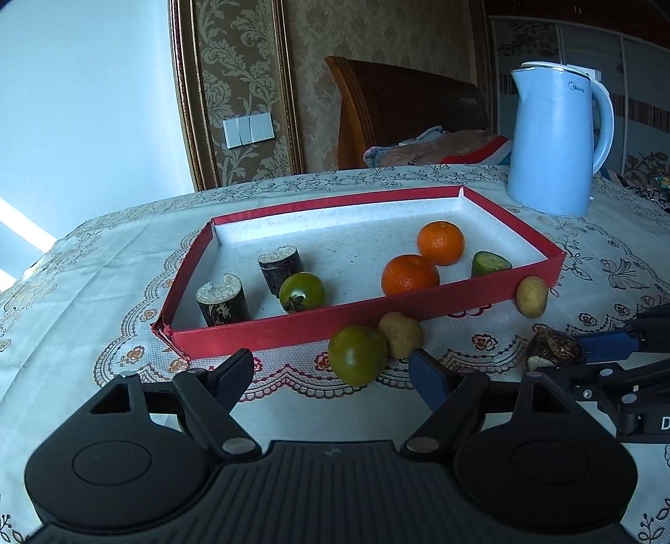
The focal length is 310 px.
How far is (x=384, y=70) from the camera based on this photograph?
1.21 metres

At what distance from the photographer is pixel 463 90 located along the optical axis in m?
1.83

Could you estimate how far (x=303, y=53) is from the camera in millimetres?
944

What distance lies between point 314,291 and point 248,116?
2.762ft

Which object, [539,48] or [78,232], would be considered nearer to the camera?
[78,232]

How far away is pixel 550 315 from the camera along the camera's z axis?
0.20 m

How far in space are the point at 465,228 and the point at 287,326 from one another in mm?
245

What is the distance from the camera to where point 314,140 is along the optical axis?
112.8 centimetres

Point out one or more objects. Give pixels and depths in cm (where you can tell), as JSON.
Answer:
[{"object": "green tomato", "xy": [302, 291], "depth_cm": 21.2}, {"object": "red tray", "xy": [335, 322]}, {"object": "pale blue kettle", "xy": [557, 138], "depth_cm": 32.5}]

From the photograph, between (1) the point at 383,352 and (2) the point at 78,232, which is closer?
(1) the point at 383,352

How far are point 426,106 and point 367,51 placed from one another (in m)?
0.46

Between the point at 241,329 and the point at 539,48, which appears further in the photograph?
the point at 539,48

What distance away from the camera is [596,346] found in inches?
5.33

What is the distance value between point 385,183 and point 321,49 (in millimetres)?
893

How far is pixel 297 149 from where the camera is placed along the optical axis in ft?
3.37

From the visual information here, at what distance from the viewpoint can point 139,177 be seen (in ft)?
2.36

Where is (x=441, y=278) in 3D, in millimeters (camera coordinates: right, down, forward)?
(93, 0, 254)

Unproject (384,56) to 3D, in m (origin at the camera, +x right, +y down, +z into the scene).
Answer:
(0.261, -1.103, 1.252)
